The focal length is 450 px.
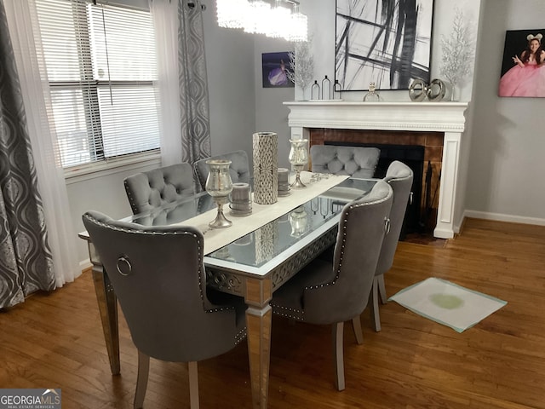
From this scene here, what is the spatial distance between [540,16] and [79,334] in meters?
4.54

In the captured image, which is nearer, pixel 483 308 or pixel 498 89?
pixel 483 308

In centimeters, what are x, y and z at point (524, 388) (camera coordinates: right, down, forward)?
(120, 87, 214)

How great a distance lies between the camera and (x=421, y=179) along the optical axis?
4176 mm

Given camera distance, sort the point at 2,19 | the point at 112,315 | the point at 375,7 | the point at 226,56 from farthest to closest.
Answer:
the point at 226,56, the point at 375,7, the point at 2,19, the point at 112,315

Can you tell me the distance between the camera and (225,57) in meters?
4.86

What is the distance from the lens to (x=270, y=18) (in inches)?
87.7

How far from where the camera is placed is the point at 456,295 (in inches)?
120

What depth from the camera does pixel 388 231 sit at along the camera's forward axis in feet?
7.52

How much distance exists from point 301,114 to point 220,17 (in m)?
2.45

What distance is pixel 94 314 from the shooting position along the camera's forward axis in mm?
2852

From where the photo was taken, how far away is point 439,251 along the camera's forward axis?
3.84 meters

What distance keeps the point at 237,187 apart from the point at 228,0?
88cm

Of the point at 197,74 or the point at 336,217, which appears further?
the point at 197,74

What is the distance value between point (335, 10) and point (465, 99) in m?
1.48

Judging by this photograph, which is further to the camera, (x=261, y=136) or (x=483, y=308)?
(x=483, y=308)

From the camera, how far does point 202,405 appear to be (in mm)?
2047

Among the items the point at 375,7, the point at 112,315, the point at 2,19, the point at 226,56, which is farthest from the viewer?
the point at 226,56

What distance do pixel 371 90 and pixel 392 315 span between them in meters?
2.29

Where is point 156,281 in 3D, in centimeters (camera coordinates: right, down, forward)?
(-41, 27, 158)

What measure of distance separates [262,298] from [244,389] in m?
0.71

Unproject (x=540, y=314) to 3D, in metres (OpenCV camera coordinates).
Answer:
(1.67, 0.69, 2.81)

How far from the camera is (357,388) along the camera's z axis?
84.5 inches
